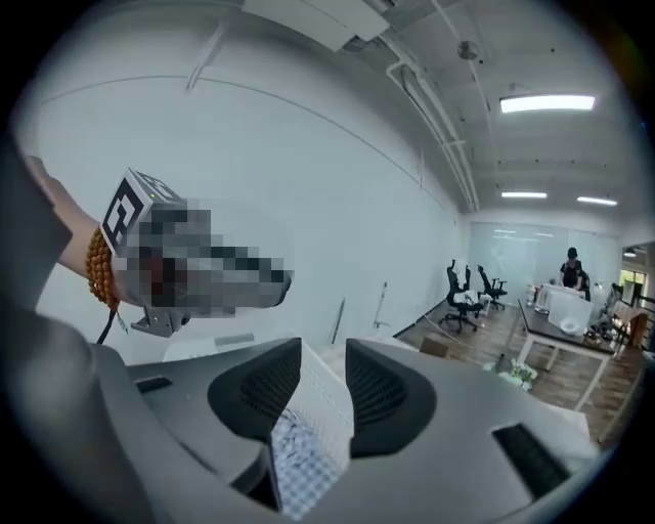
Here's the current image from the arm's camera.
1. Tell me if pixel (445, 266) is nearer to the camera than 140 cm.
nope
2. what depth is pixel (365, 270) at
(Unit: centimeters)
128 cm
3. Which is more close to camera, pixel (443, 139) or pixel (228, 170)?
pixel (228, 170)
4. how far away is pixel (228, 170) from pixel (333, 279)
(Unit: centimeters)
92 cm
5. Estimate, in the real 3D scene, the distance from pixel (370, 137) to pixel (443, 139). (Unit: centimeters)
116 cm
